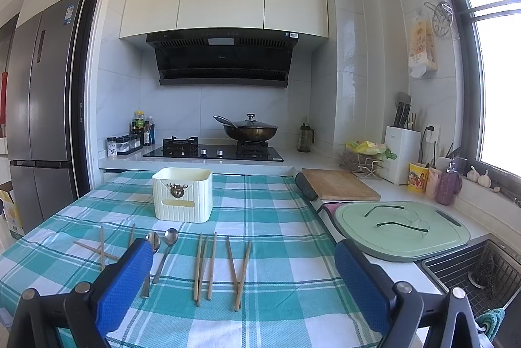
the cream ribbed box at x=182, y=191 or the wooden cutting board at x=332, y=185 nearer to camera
The cream ribbed box is in front.
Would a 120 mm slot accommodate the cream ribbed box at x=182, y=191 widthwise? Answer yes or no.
no
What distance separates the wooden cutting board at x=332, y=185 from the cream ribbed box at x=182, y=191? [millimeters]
It comes to 489 mm.
